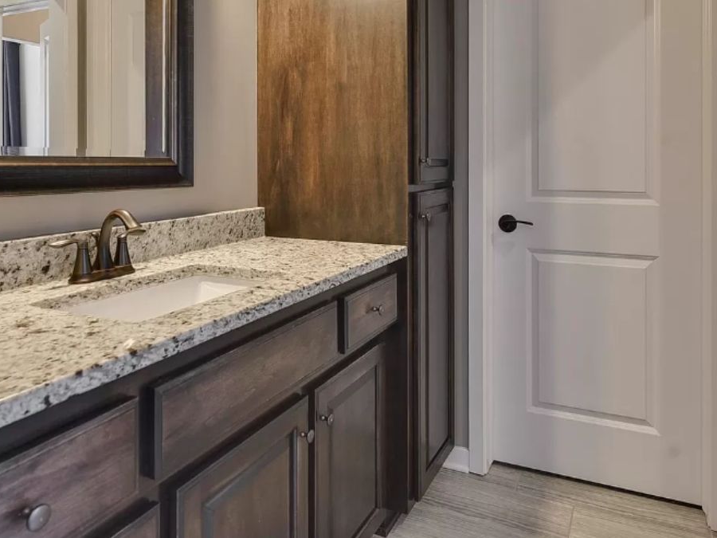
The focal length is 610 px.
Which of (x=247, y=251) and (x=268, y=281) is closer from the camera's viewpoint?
(x=268, y=281)

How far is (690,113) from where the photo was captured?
6.07ft

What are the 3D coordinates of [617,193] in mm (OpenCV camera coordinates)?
(867, -254, 1988)

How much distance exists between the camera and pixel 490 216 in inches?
85.1

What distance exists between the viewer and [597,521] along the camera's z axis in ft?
6.25

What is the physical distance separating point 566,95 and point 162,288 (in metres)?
1.46

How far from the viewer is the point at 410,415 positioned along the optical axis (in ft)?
5.93

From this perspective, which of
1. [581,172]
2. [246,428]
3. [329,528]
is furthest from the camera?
[581,172]

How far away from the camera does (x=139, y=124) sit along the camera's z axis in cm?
158

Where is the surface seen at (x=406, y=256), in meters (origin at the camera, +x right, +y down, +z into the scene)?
(0.14, -0.04, 1.74)

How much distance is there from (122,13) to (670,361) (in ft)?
6.28

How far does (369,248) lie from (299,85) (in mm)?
567

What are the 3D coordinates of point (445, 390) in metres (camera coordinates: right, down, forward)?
(0.31, 0.43, 2.14)

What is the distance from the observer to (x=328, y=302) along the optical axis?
1.32 metres

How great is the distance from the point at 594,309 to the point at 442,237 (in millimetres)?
589

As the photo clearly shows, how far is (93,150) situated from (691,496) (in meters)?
2.07

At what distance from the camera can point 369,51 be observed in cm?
175

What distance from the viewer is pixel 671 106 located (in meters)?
1.87

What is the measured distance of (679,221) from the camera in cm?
190

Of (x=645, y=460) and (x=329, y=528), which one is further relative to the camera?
(x=645, y=460)

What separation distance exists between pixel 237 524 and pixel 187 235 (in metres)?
0.85

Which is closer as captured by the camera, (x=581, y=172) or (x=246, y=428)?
(x=246, y=428)

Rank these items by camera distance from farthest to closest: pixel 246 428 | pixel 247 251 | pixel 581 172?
pixel 581 172
pixel 247 251
pixel 246 428
